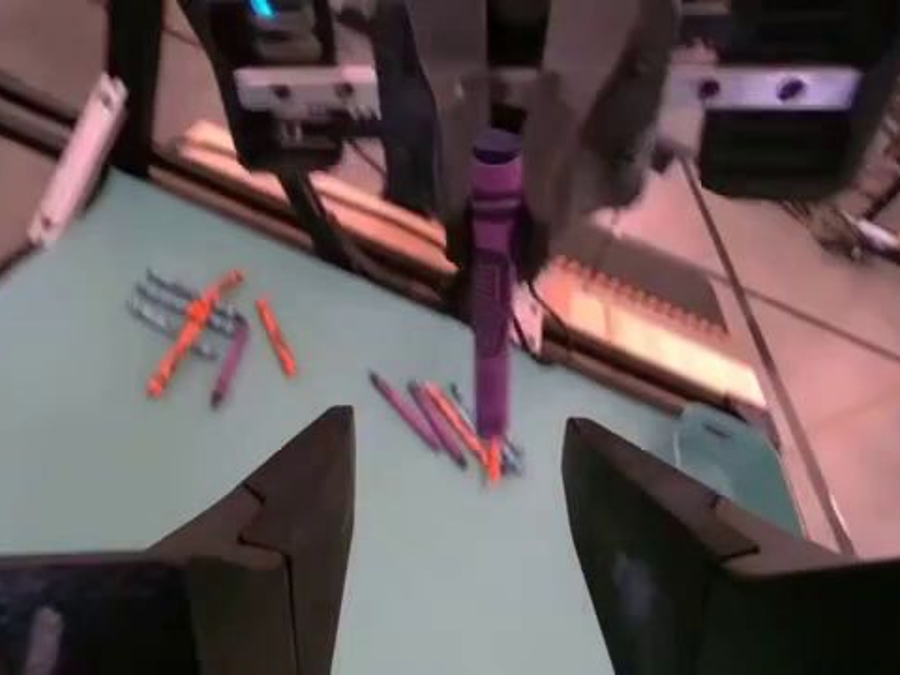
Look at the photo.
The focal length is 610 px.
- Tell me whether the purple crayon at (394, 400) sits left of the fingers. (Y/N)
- Y
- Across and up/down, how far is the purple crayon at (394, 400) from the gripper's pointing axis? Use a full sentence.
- To center the purple crayon at (394, 400) on the tool axis, the gripper moves 21 mm left and 172 mm down.
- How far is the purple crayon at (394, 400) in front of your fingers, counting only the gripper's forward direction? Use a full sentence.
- The fingertips would draw even with the purple crayon at (394, 400) after a forward move of 369 mm.
